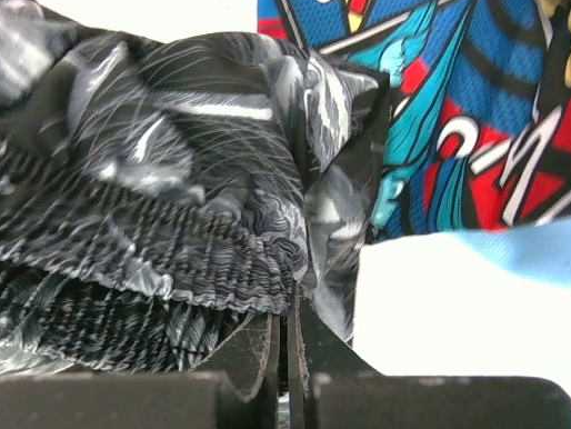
Distance, the spot at pixel (x=421, y=213) to the spot at pixel (x=530, y=99)? (Unit: inches) Just the number.
Answer:
2.4
distance camera the spot at pixel (x=520, y=206)
(Unit: inches) Just the number.
Answer:
5.1
What's the camera's distance to the spot at pixel (x=540, y=103)? (Unit: inches) Just the number.
Answer:
5.4
At what distance from the camera does the spot at pixel (x=423, y=289) appear? (Unit: inches) Just the number.
Answer:
9.6
